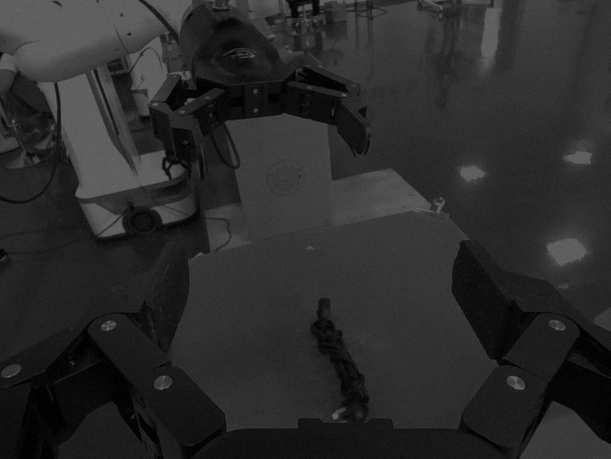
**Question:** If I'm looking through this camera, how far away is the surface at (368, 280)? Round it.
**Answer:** 0.7 meters.

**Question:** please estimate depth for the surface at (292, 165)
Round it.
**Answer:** 1.4 meters.

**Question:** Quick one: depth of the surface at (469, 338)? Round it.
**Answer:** 0.6 meters.

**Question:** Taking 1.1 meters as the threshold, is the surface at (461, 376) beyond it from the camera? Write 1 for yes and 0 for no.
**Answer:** 0

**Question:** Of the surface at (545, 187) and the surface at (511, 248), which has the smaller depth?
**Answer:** The surface at (511, 248).

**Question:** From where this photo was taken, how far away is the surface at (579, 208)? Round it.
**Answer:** 1.6 meters.

